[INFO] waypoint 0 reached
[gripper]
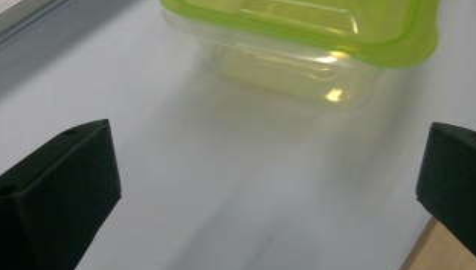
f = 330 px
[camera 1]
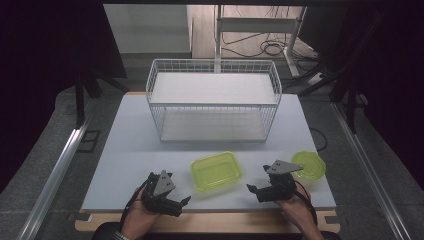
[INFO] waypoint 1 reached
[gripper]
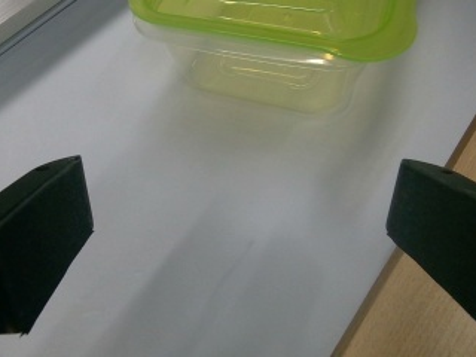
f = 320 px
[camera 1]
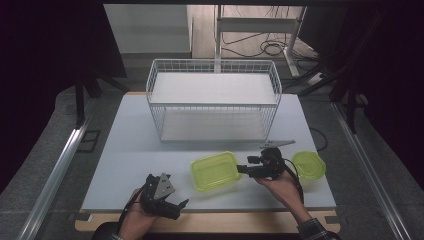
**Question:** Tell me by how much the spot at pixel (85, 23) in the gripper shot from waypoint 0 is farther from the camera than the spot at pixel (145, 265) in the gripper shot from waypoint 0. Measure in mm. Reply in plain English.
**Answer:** 82 millimetres behind.

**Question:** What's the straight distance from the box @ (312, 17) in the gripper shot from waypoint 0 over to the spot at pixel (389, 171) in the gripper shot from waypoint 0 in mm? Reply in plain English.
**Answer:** 102 millimetres

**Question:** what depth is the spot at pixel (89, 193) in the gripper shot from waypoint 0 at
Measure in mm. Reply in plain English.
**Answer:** I'd estimate 85 millimetres.

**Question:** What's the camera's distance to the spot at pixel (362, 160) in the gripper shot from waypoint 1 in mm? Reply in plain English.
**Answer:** 148 millimetres.

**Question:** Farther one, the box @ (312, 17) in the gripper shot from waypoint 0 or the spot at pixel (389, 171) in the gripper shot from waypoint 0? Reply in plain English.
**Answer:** Looks like the box @ (312, 17) in the gripper shot from waypoint 0.

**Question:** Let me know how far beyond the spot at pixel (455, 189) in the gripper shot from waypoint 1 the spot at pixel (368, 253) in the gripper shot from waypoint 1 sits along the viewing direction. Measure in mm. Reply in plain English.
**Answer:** Just about 55 millimetres.

